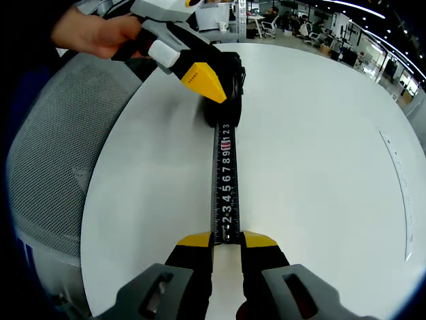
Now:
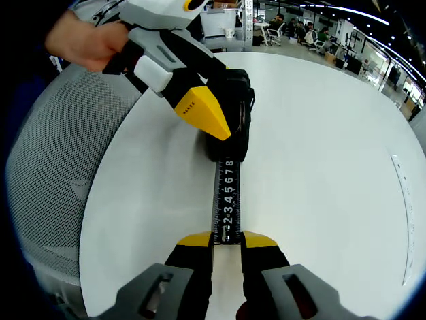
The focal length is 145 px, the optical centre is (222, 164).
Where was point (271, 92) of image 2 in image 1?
[263, 77]
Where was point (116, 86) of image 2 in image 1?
[119, 74]
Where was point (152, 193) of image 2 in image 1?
[155, 162]
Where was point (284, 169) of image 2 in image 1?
[274, 137]
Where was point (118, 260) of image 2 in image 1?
[120, 230]
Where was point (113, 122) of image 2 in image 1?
[115, 107]
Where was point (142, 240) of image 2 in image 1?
[145, 205]
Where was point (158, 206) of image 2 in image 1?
[161, 172]
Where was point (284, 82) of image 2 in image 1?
[276, 69]
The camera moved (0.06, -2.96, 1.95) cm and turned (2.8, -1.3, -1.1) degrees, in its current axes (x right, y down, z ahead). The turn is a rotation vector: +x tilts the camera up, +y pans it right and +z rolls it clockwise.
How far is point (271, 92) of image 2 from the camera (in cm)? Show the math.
In image 1: (263, 77)
Lens distortion: too large to triangulate
Depth by eye ≈ 23.9 cm
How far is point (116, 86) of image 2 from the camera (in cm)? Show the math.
In image 1: (119, 74)
Lens distortion: too large to triangulate
Depth by eye ≈ 22.9 cm
